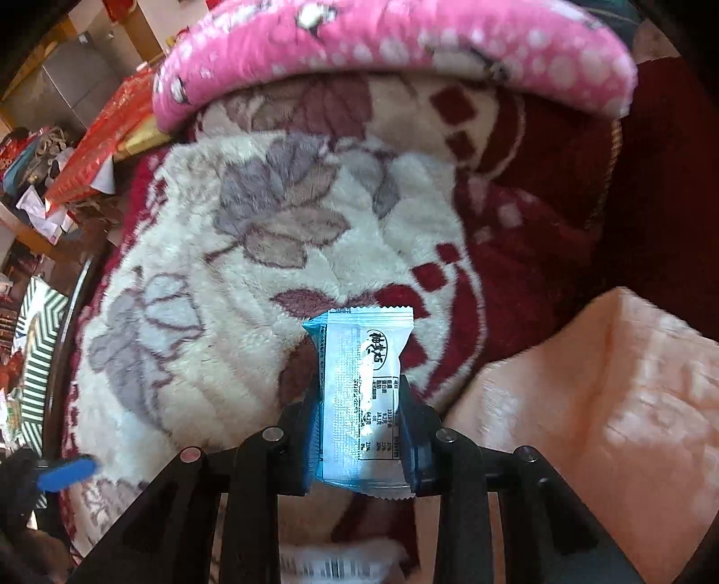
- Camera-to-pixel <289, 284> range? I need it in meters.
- 0.180m
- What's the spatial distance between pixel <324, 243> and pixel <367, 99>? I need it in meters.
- 0.129m
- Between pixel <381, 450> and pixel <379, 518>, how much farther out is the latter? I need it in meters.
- 0.022m
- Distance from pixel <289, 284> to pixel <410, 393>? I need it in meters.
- 0.112m
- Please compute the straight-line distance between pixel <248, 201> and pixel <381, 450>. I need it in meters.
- 0.206m
